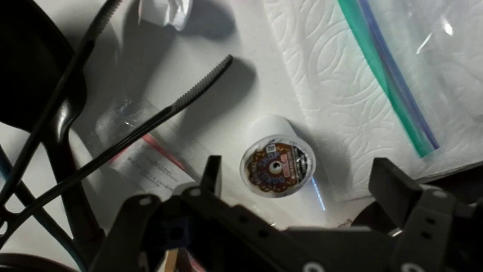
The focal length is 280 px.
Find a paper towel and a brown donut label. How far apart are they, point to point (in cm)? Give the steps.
Paper towel: pixel (351, 118), depth ≈ 21.3 cm
Brown donut label: pixel (276, 168), depth ≈ 18.5 cm
Gap in the image plane ≈ 7.1 cm
Depth gap = 21.3 − 18.5 = 2.8 cm
Distance = √(gap in the image plane² + depth gap²) = √(7.1² + 2.8²) = 7.6 cm
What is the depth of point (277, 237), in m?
0.083
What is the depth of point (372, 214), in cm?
24.8
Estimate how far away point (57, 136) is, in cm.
19.7
